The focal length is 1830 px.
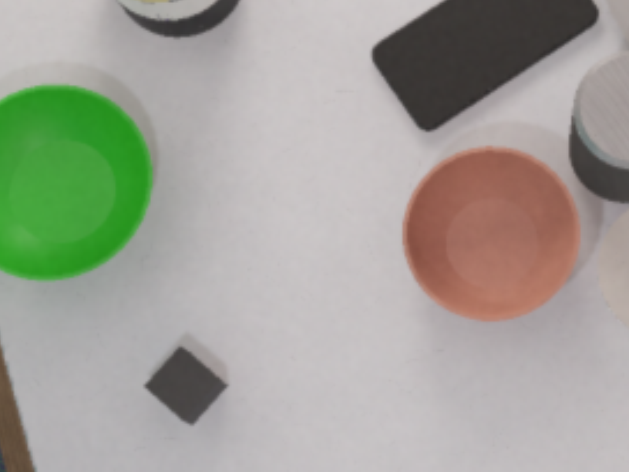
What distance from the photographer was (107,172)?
3.989ft

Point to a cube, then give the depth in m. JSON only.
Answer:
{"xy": [186, 385], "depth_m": 1.155}

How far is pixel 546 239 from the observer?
3.846 feet

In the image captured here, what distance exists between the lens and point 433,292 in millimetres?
1148

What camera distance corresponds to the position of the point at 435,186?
1.169m

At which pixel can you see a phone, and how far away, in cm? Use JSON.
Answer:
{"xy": [484, 35], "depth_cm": 120.2}

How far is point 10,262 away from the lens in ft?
3.901
